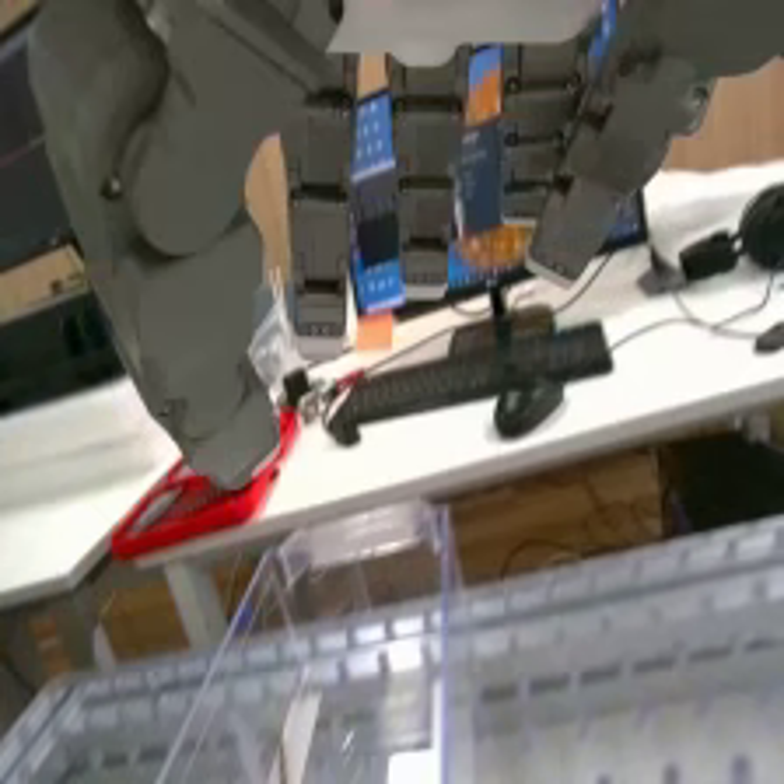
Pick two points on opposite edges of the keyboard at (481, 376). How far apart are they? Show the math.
Actual span ≈ 42.2 cm
Opposite edges: (334, 418), (603, 343)
Apparent span = √((603 - 334)² + (418 - 343)²) = 279 px
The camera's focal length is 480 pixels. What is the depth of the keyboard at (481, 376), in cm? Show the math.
Depth = focal length · actual span / apparent span = 480 · 42.2 / 279 = 72.6 cm
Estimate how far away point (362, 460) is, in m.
0.671
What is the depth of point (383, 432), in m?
0.723
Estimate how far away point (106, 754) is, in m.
0.283
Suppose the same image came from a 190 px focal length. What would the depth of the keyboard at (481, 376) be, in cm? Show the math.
Depth = focal length · actual span / apparent span = 190 · 42.2 / 279 = 28.7 cm
